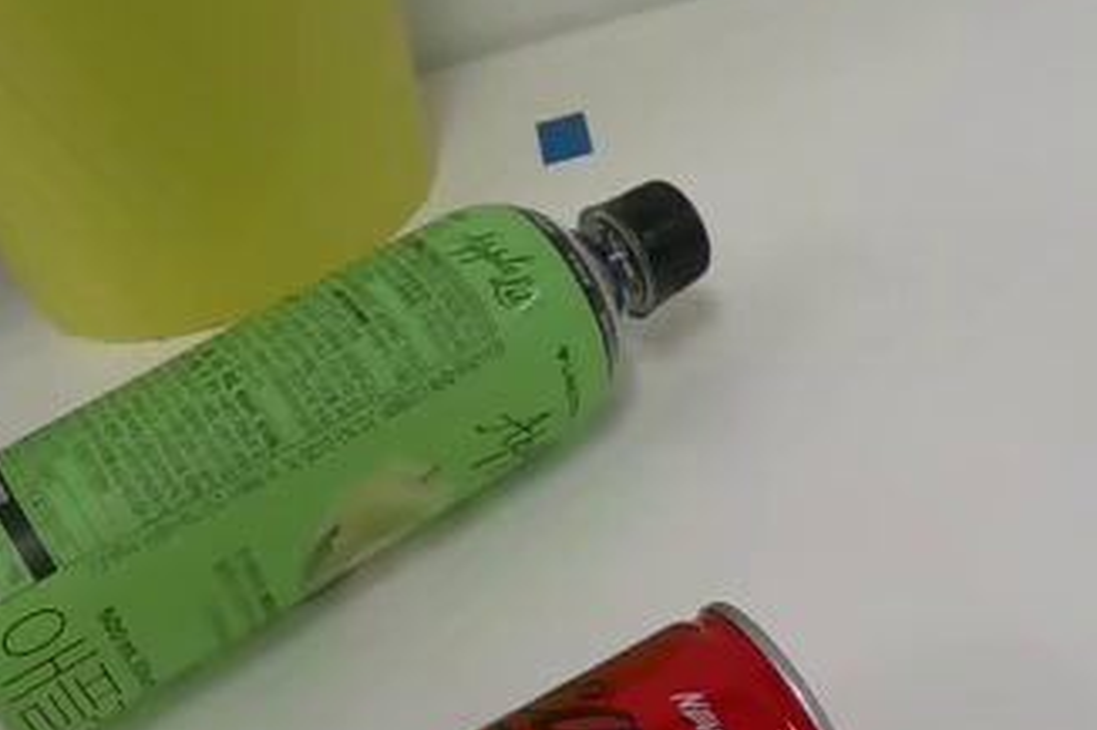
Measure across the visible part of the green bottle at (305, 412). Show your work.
Actual size: about 5.9 cm
Endpoints: (255, 317), (376, 546)
Size in the image = sqrt((376 - 255)^2 + (546 - 317)^2) = 259 px
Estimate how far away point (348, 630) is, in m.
0.312
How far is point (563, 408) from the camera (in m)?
0.322
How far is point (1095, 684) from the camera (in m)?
0.254
